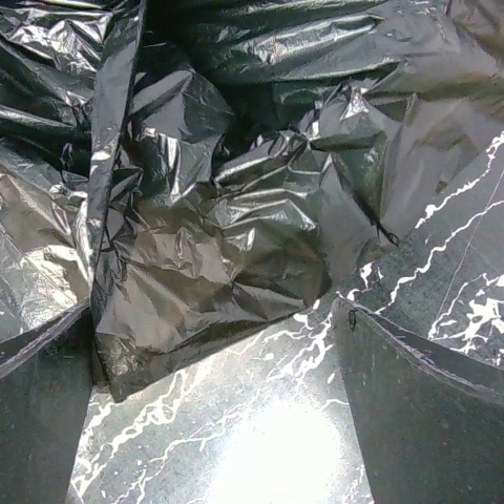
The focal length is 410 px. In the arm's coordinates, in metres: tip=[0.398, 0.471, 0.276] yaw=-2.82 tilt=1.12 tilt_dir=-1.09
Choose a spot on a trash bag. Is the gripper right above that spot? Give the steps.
Trash bag: pixel (192, 160)
Spot straight below the gripper: (305, 333)
Offset right in the image ≈ 0.003 m
Offset up in the image ≈ 0.042 m
Image right, in the arm's axes = (cos(yaw), sin(yaw)) = (cos(-2.82), sin(-2.82)) = (-0.949, -0.316)
Image up, in the arm's axes = (-sin(yaw), cos(yaw)) = (0.316, -0.949)
Move = offset right · image right + offset up · image up = 0.003 · (-0.949, -0.316) + 0.042 · (0.316, -0.949) = (0.010, -0.041) m
New position = tip + move = (0.398, 0.471) + (0.010, -0.041) = (0.408, 0.430) m
Distance to move = √(0.010² + (-0.041)²) = 0.042 m
Lined up (within 0.02 m)? 0.042 ≥ 0.02, so no
